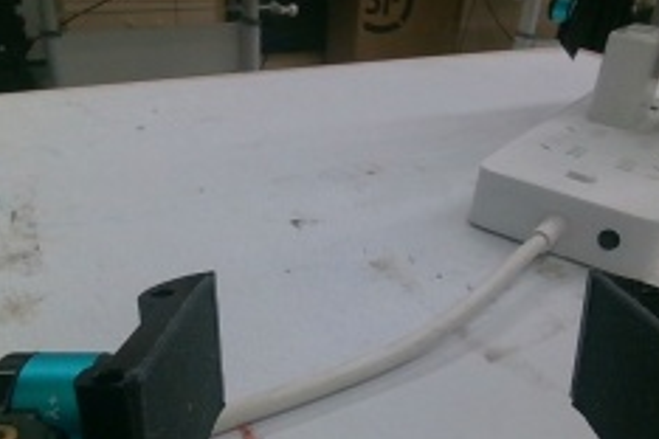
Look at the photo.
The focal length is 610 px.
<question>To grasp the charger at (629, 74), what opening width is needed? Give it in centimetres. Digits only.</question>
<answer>3.1</answer>
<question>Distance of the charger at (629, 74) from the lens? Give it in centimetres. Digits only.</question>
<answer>34.3</answer>
